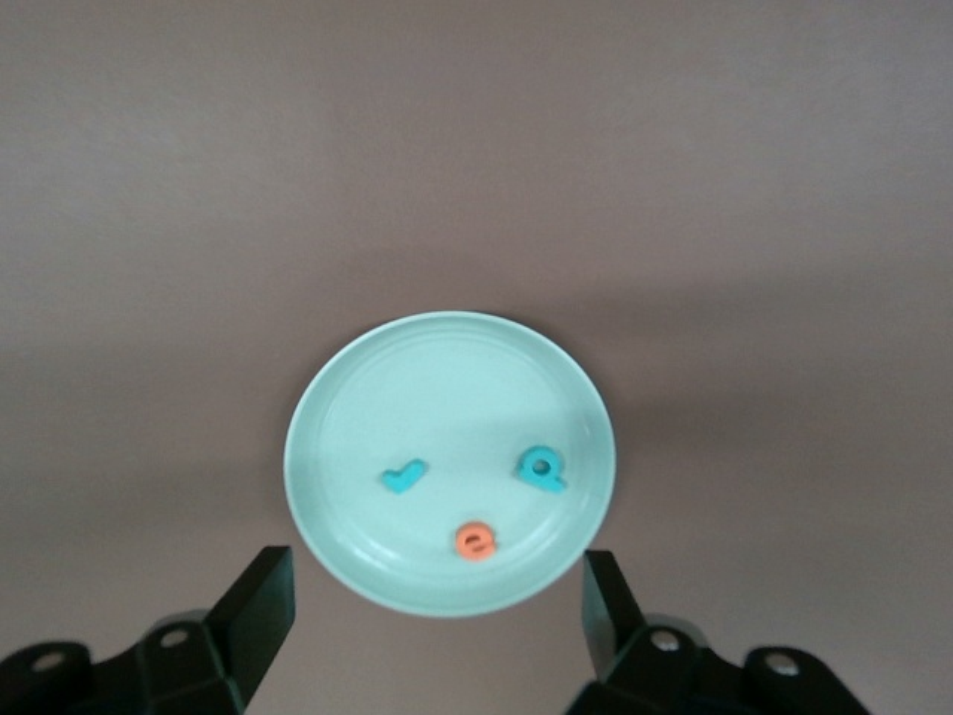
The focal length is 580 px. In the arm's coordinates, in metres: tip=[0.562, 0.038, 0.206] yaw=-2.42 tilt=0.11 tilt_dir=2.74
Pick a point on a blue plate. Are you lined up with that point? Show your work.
Blue plate: pixel (448, 423)
Spot straight below the gripper: (444, 389)
Error right in the picture ≈ 0.003 m
Error up in the picture ≈ -0.022 m
Picture right, in the arm's axes = (cos(yaw), sin(yaw)) = (cos(-2.42), sin(-2.42)) = (-0.751, -0.661)
Picture up, in the arm's axes = (-sin(yaw), cos(yaw)) = (0.661, -0.751)
Move = error right × picture right + error up × picture up = 0.003 × (-0.751, -0.661) + (-0.022) × (0.661, -0.751) = (-0.017, 0.015) m
Target = tip + move = (0.562, 0.038) + (-0.017, 0.015) = (0.545, 0.053) m
Length of the move = √((-0.017)² + 0.015²) = 0.023 m
Lined up (within 0.02 m)? 0.023 ≥ 0.02, so no
